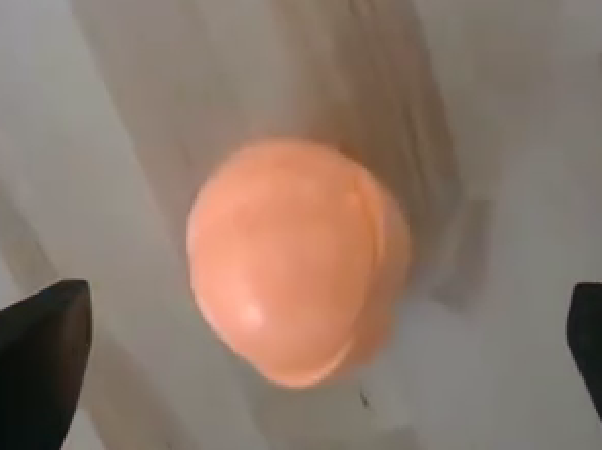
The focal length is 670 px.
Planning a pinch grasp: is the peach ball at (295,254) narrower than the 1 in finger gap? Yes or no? no
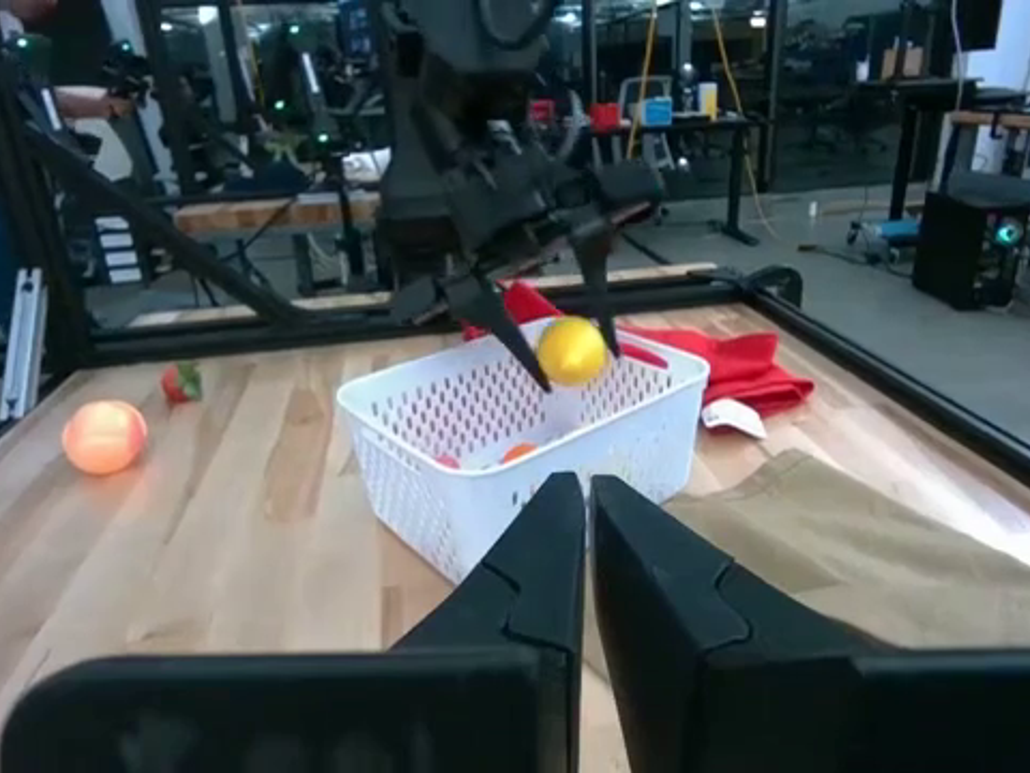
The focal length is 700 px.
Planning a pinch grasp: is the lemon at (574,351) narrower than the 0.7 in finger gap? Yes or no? no
